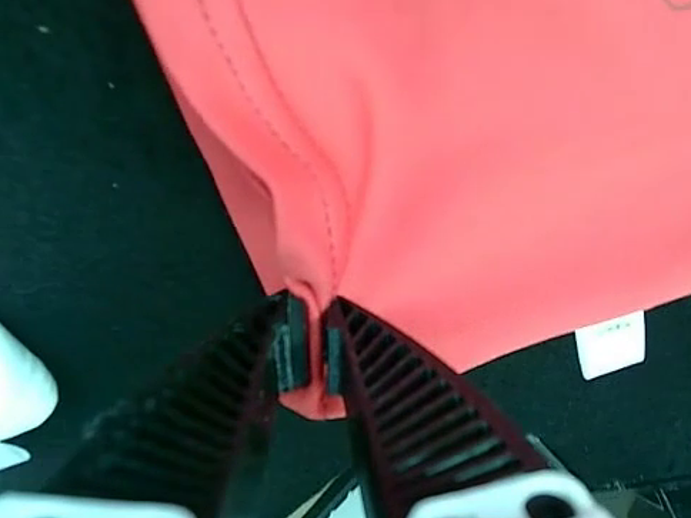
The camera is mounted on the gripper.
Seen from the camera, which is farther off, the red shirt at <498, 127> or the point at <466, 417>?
the red shirt at <498, 127>

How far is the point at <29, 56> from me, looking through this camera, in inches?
about 6in

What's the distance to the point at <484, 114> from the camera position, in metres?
about 0.16m

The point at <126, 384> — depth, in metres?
about 0.21m

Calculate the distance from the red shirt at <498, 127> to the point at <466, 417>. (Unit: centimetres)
about 9cm

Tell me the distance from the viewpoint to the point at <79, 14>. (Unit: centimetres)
about 14cm

